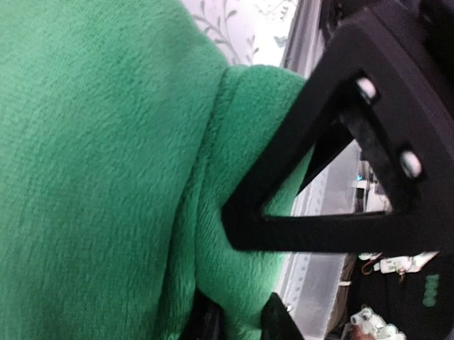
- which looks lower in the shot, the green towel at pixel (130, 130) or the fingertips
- The fingertips.
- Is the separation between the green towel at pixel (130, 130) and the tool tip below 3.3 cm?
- Nope.
